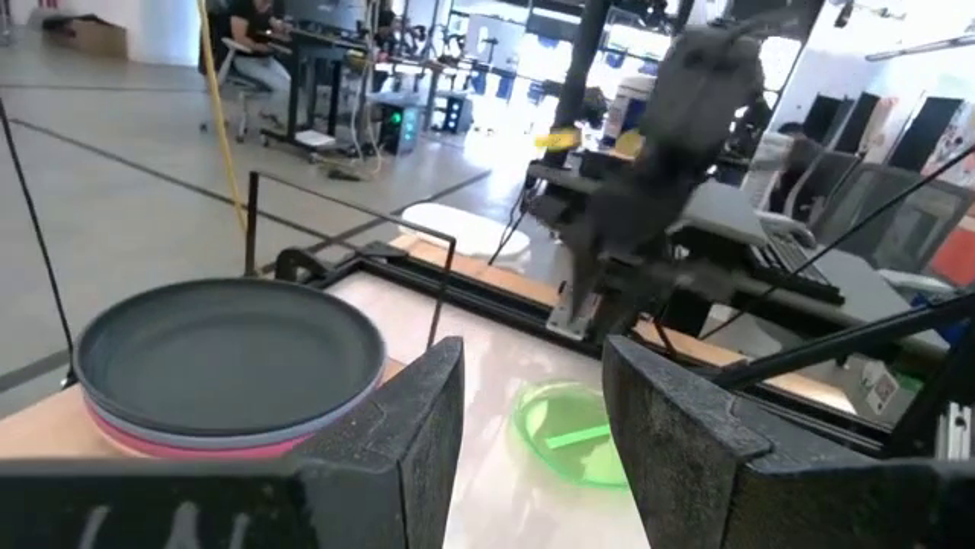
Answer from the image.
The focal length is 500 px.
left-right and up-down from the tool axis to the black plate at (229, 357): Left: 9 inches; down: 5 inches.
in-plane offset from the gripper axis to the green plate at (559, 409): Right: 2 inches; down: 10 inches.
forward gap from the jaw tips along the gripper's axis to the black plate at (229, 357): 10 inches.
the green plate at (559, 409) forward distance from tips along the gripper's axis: 14 inches.
